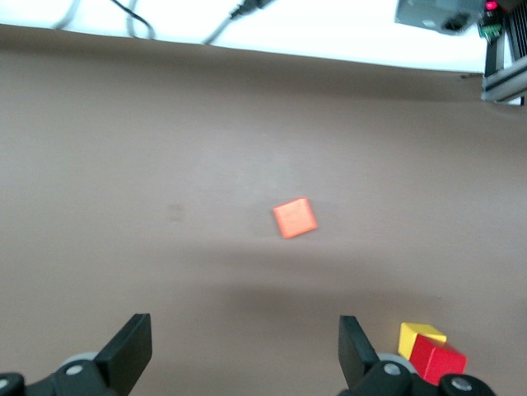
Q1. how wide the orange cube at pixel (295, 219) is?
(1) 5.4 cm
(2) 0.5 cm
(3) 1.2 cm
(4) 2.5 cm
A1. 1

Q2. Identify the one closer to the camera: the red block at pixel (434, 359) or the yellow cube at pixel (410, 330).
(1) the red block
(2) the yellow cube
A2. 1

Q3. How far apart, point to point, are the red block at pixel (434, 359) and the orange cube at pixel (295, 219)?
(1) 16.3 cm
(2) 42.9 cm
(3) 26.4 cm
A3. 3

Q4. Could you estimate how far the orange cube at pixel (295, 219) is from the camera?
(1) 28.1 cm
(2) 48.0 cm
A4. 2

